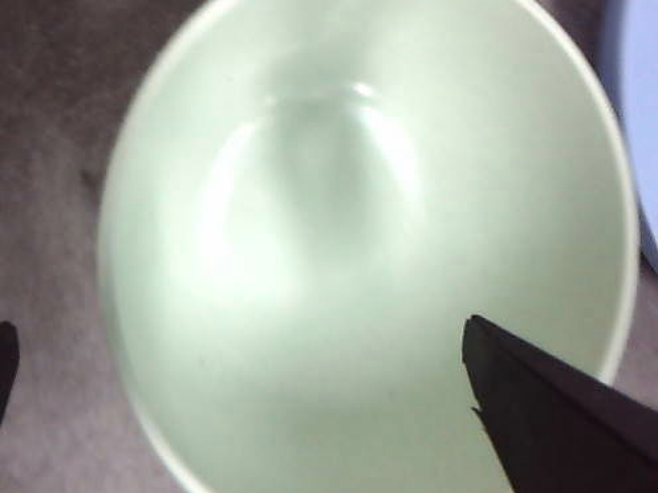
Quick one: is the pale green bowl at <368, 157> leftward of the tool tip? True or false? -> False.
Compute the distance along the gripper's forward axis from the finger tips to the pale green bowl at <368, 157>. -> 8.0 cm.
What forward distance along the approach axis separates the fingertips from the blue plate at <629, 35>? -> About 10.0 cm along the axis.
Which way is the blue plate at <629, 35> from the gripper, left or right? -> Right.
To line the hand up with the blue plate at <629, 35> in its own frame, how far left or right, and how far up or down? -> Shift 12.6 cm right and 4.9 cm up.
